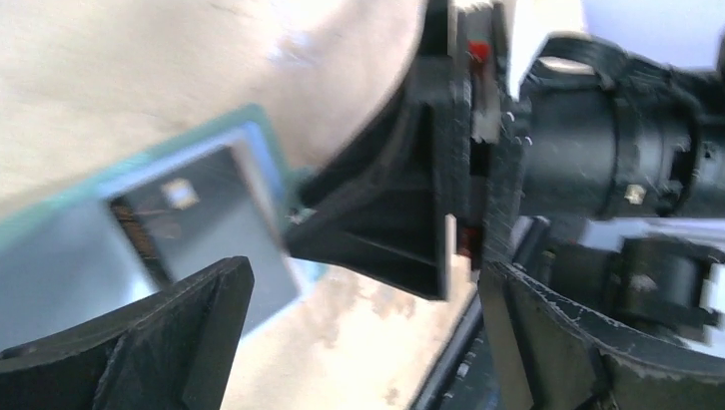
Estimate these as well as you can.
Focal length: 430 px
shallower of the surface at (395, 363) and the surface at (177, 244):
surface at (177, 244)
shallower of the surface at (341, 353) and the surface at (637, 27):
surface at (341, 353)
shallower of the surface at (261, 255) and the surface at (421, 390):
surface at (261, 255)
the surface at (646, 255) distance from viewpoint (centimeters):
34.5
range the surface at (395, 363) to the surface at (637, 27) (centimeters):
46.3
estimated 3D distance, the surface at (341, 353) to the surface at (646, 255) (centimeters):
26.5
